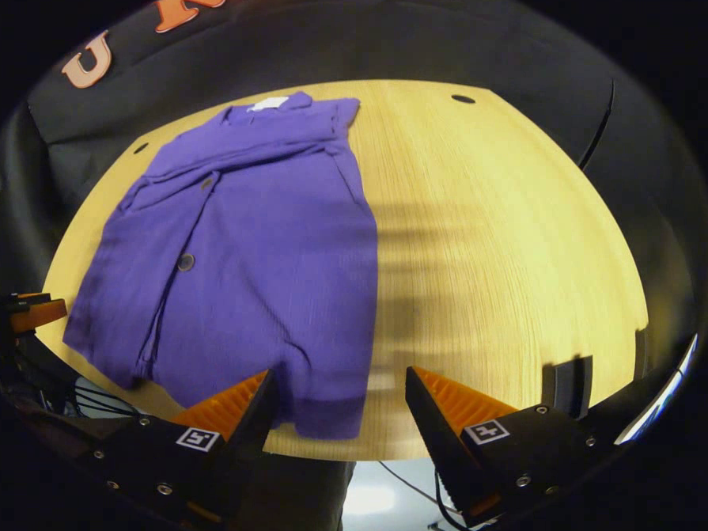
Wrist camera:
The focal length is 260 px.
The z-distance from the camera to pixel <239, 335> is 16.8cm.
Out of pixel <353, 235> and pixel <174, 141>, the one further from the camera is pixel <174, 141>.
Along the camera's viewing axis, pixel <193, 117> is 47.4cm out.
